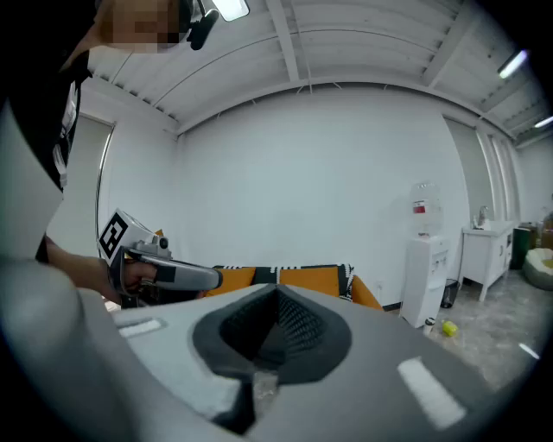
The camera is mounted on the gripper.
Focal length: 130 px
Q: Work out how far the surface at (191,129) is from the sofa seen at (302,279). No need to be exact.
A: My estimate is 274 centimeters.
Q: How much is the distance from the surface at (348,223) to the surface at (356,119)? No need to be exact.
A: About 130 centimeters.
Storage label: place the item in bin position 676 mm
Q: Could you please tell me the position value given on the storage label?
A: 676 mm
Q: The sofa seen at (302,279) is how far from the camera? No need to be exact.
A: Around 113 centimeters.
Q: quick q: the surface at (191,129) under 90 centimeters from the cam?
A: No.
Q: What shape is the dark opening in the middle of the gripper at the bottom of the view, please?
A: Roughly a pointed arch or triangle
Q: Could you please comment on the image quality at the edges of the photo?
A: The wide-angle view looks strongly curved, and the corners fade to black.
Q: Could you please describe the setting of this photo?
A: It is an indoor room with plain white walls and a grey floor.
